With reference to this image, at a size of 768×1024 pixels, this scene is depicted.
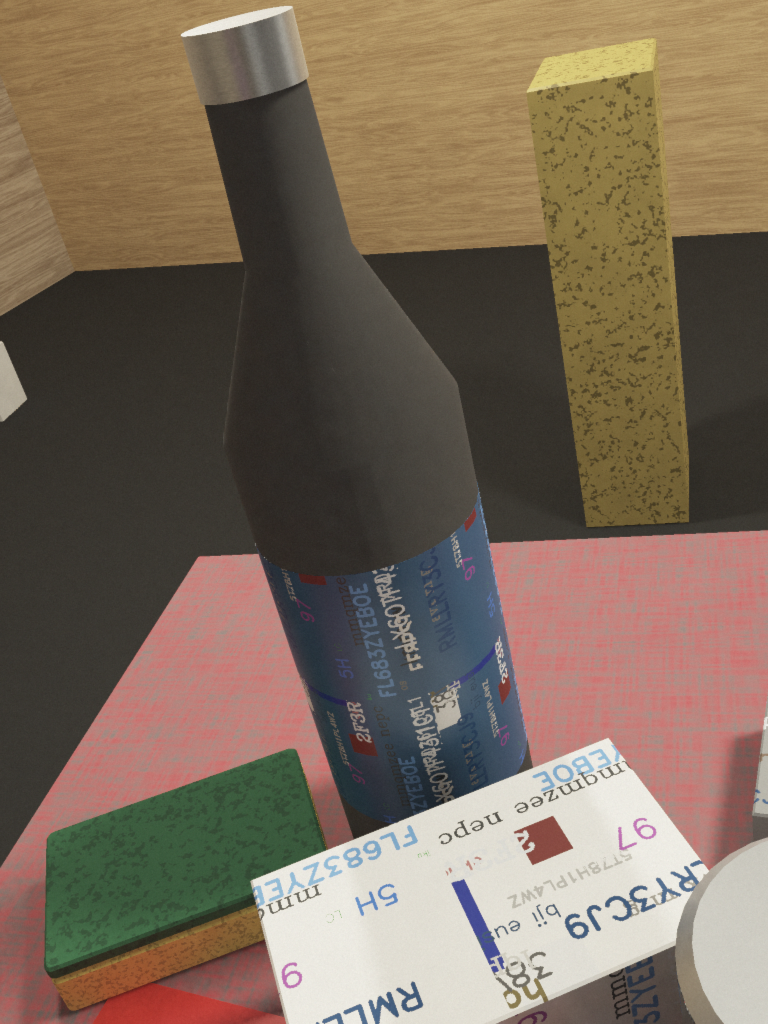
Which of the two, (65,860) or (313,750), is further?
(313,750)

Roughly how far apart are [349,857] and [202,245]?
4.040 m

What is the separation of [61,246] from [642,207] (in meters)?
3.318

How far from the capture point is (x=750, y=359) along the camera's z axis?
2.516 meters

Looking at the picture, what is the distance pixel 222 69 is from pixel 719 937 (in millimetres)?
239

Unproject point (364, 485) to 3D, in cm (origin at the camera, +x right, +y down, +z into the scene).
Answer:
(-0.6, -0.8, 30.5)

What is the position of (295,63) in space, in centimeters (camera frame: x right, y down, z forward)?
(-2.3, -11.6, 27.5)

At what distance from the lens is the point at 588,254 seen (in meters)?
1.768

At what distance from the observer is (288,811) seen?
1.362 feet

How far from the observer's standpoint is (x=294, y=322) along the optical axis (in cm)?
29.7

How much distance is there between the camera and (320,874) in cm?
33.5

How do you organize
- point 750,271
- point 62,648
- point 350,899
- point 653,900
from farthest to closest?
1. point 750,271
2. point 62,648
3. point 350,899
4. point 653,900

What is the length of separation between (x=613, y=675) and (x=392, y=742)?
0.159 meters

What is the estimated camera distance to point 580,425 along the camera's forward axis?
1.945 m

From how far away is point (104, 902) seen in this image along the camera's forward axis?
39.6 centimetres

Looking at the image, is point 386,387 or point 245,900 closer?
point 386,387

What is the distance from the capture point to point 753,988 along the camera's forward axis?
226 mm
